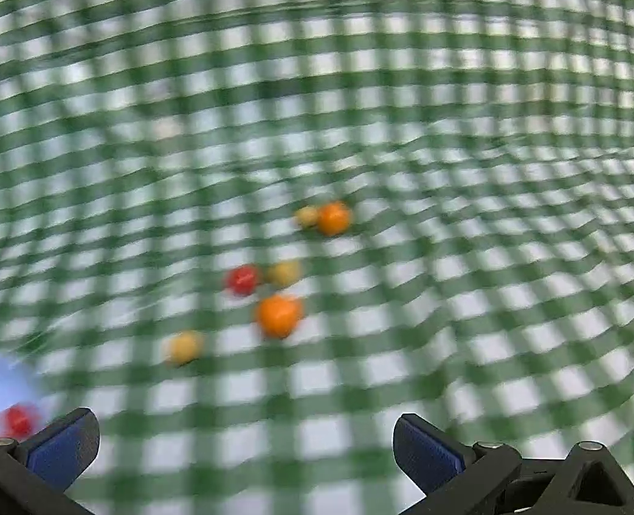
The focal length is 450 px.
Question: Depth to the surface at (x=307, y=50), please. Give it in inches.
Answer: 24

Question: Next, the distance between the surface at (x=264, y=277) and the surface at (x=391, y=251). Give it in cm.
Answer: 14

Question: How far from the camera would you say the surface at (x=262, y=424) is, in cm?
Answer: 32

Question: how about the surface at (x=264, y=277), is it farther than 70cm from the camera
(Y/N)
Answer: N

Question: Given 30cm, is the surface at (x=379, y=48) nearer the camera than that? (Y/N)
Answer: N

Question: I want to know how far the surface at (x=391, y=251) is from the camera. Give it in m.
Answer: 0.48

